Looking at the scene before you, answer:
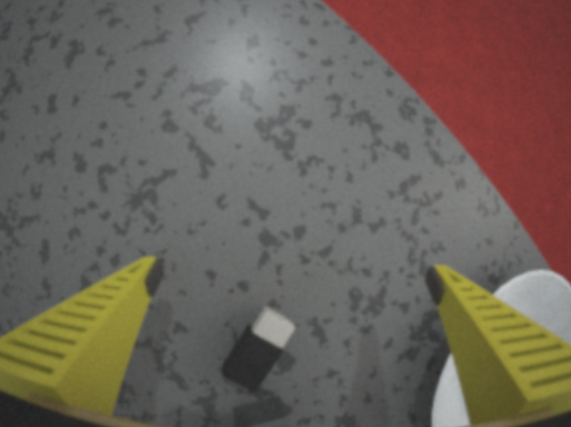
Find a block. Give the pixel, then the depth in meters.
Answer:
(263,420), 0.154 meters

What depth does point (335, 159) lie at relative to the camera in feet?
0.608

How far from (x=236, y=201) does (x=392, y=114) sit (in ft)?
0.330

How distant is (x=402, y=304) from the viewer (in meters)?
0.191

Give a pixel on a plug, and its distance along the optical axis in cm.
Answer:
(258, 350), 15.9 cm

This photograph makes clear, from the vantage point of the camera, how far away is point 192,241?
171 millimetres

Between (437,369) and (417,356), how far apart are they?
20 mm

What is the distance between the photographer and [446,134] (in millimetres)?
199

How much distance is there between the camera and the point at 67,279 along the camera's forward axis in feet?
0.521

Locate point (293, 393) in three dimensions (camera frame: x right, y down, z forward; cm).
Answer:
(0.4, 9.9, 17.9)

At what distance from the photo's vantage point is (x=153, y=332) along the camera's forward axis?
0.547 feet

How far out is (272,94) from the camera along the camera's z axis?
18.0 cm

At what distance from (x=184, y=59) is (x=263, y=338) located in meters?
0.147

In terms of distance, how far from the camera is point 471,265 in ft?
0.657

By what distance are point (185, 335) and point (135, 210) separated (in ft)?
0.222

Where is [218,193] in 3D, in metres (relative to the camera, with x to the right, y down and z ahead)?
(-0.033, -0.010, 0.174)
